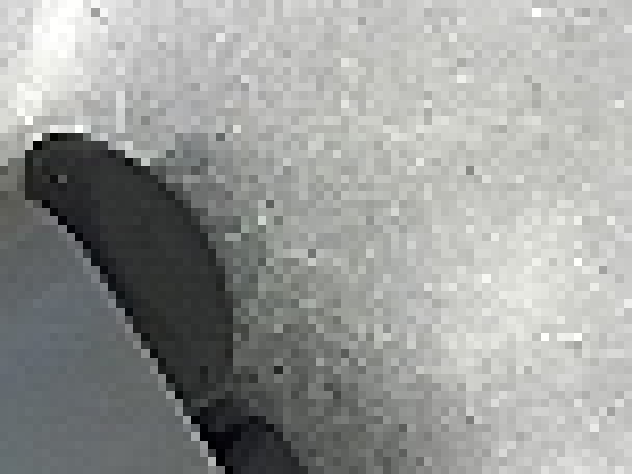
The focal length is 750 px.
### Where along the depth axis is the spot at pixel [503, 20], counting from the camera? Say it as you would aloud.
thirty-five centimetres

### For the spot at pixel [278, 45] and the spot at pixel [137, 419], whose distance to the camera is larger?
the spot at pixel [278, 45]

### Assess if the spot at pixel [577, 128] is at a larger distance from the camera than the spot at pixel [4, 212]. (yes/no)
yes

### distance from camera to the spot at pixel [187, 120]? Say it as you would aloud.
forty centimetres

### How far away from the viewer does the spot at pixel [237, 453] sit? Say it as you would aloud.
thirty-four centimetres

